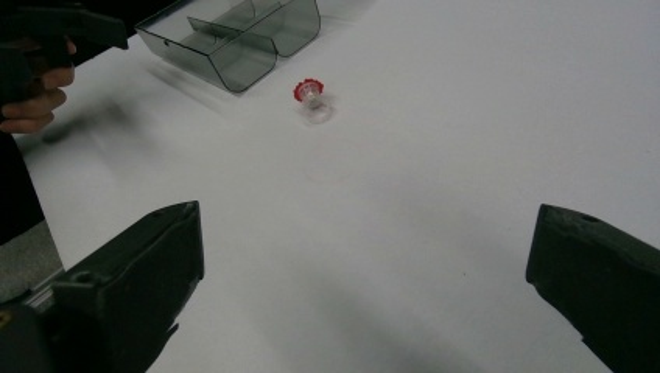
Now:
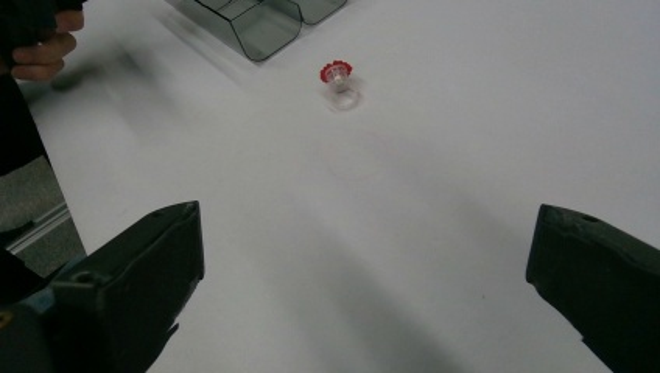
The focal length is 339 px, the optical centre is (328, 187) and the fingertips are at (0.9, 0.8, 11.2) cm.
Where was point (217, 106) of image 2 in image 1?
[199, 136]
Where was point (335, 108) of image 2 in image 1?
[310, 122]
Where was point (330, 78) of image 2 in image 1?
[303, 95]
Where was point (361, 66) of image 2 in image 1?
[334, 84]
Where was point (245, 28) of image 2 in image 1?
[225, 67]
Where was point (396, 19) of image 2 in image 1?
[363, 42]
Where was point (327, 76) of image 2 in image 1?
[300, 94]
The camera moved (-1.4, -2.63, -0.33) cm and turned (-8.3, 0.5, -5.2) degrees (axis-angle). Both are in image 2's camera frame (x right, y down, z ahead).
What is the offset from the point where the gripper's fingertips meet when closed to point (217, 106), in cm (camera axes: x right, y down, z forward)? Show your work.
Same point in image 1: (199, 136)
Lens distortion: small
Corrected for the turn = (199, 136) rotated by (8.3, -0.5, 5.2) degrees = (199, 72)
Disparity in y = 72 - 106 = -34 px
Pixels from centre = 72 - 187 = -115 px
Depth = (focal length · move down - pixels from centre · move ahead) / disparity = (339 · (-2.63) - (-115) · (-0.33)) / (-34) = (-891.57 - 37.95) / (-34) = -929.52 / (-34) = 27.3 cm
Right of the camera = (x - centre x) · depth / focal length = (217 - 328) · 27.3 / 339 = -8.9 cm
Down from the camera = (y - centre y) · depth / focal length = (106 - 187) · 27.3 / 339 = -6.5 cm
From the fingertips = (right, down, depth) - fingertips = (-8.9, -6.5, 27.3) - (0.9, 0.8, 11.2) = (-9.8, -7.3, 16.1) cm
Between the fingers? no
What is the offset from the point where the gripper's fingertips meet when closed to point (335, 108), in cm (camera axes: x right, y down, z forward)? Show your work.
Same point in image 1: (310, 122)
Lens distortion: small
Corrected for the turn = (310, 122) rotated by (8.3, -0.5, 5.2) degrees = (315, 68)
Disparity in y = 68 - 108 = -40 px
Pixels from centre = 68 - 187 = -119 px
Depth = (focal length · move down - pixels from centre · move ahead) / disparity = (339 · (-2.63) - (-119) · (-0.33)) / (-40) = (-891.57 - 39.27) / (-40) = -930.84 / (-40) = 23.3 cm
Right of the camera = (x - centre x) · depth / focal length = (335 - 328) · 23.3 / 339 = 0.5 cm
Down from the camera = (y - centre y) · depth / focal length = (108 - 187) · 23.3 / 339 = -5.4 cm
From the fingertips = (right, down, depth) - fingertips = (0.5, -5.4, 23.3) - (0.9, 0.8, 11.2) = (-0.4, -6.2, 12.1) cm
Between the fingers? no
